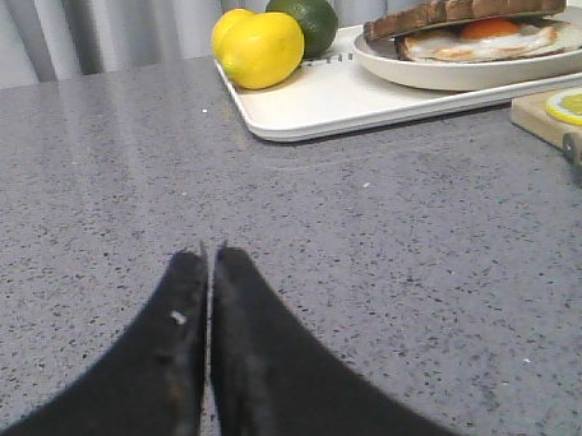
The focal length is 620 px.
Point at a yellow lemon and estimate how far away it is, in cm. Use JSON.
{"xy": [262, 46], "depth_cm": 52.3}
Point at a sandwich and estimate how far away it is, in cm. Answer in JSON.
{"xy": [508, 26], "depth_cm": 49.3}
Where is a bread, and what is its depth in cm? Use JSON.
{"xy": [534, 1], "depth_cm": 48.4}
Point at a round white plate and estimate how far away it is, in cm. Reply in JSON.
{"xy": [480, 78], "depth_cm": 43.9}
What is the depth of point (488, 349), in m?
0.22
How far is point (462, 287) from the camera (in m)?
0.26
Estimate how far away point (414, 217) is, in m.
0.31
